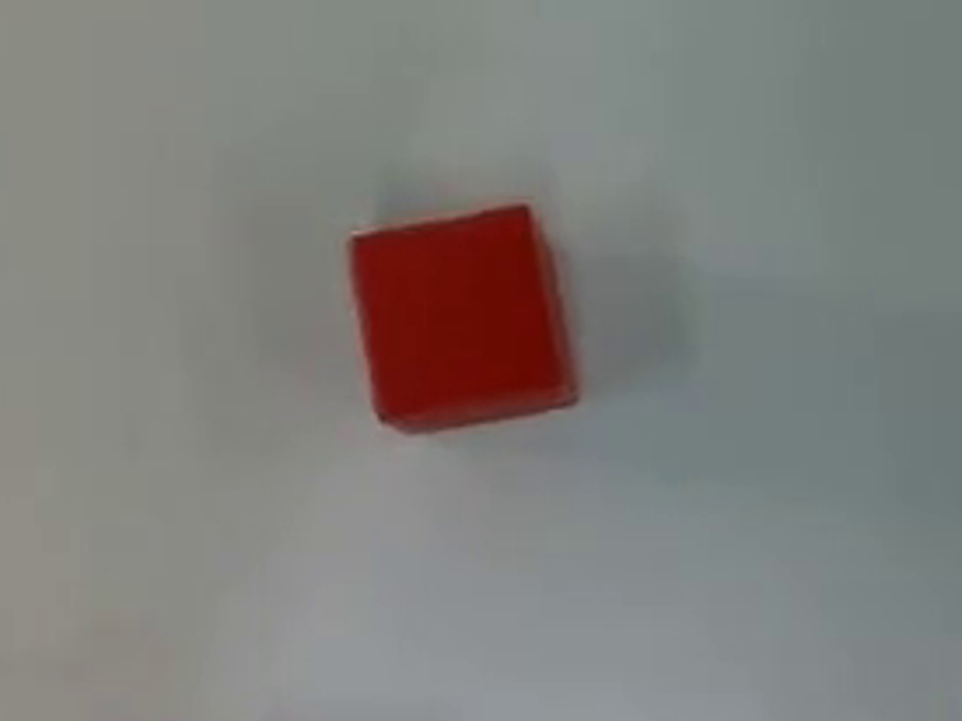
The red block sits 32.6 centimeters from the camera.
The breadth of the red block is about 3.0 centimeters.
